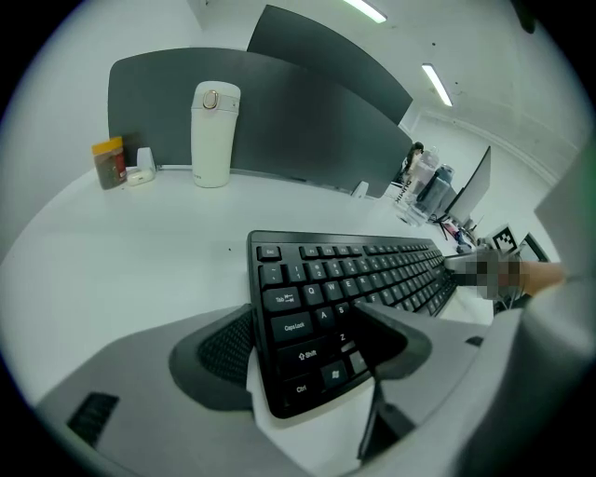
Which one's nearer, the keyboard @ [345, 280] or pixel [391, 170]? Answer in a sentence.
When the keyboard @ [345, 280] and pixel [391, 170] are compared by distance to the camera, the closer is the keyboard @ [345, 280].
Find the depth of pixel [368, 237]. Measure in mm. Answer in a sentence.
The depth of pixel [368, 237] is 156mm.
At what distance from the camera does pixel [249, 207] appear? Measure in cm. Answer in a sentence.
Measured from the camera, pixel [249, 207] is 21.8cm away.
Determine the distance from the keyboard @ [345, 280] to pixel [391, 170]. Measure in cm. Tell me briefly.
Straight-line distance, the keyboard @ [345, 280] to pixel [391, 170]: 47.4cm.
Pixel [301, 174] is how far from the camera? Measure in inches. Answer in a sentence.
Looking through the camera, pixel [301, 174] is about 13.6in away.
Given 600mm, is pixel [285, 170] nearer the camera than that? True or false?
true
